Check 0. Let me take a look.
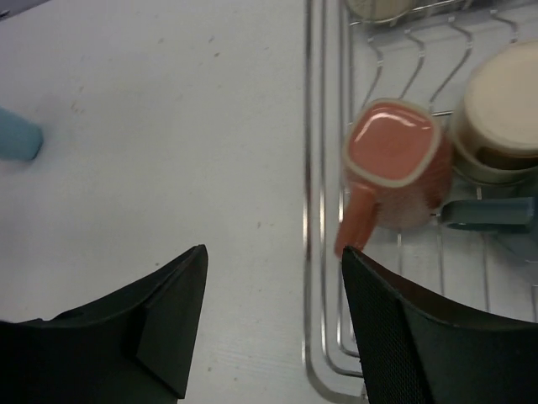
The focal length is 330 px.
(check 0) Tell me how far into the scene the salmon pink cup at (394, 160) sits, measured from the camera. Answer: 18.3 cm
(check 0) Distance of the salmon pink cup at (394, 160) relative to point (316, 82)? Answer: 20.8 cm
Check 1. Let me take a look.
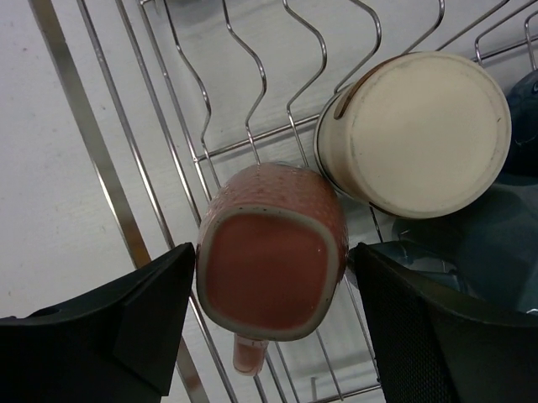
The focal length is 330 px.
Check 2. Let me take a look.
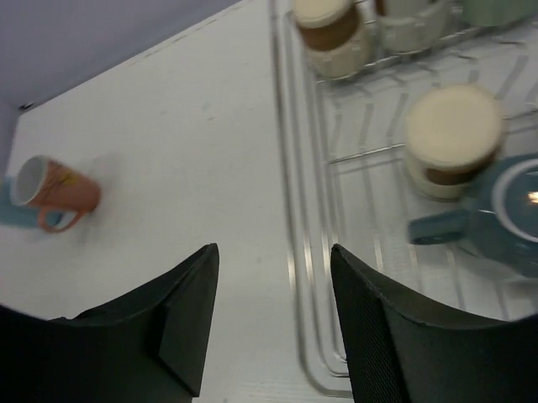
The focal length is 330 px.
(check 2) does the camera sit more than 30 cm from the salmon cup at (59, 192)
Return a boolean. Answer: true
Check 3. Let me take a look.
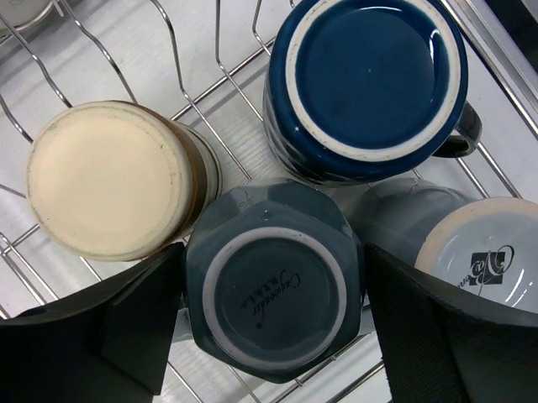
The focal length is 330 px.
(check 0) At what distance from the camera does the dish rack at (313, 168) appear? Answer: 34.2 cm
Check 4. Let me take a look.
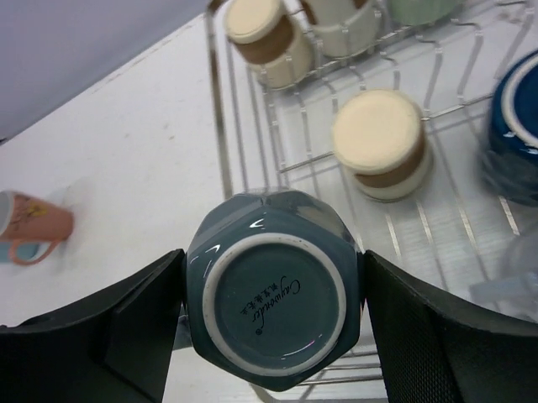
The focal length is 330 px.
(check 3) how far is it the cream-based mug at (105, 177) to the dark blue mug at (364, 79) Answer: 11.0 cm
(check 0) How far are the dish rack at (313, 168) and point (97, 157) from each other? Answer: 32.9 cm
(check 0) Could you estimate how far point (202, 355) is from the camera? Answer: 35.3 cm
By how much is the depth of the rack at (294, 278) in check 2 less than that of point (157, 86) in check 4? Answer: 17.8 cm
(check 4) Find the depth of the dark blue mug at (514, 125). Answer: 19.1 cm
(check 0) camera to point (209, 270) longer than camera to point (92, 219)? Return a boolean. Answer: false
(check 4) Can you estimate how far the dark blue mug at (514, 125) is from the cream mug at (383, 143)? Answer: 7.5 cm
